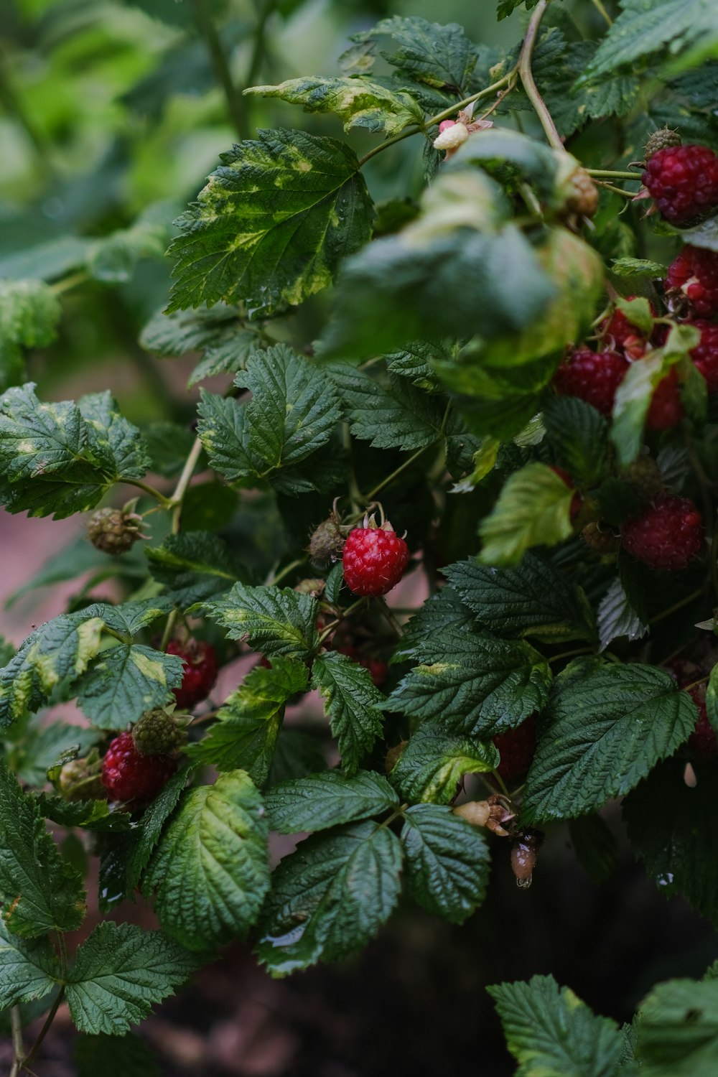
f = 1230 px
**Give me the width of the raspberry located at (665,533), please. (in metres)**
Side to side, the width of the raspberry located at (665,533) is about 0.019 metres.

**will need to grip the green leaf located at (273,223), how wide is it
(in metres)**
The green leaf located at (273,223) measures 0.048 metres across.

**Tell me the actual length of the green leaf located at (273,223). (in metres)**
Taking its longest dimension, the green leaf located at (273,223) measures about 0.069 metres.

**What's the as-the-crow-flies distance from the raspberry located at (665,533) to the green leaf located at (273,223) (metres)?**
As the crow flies, the raspberry located at (665,533) to the green leaf located at (273,223) is 0.145 metres.

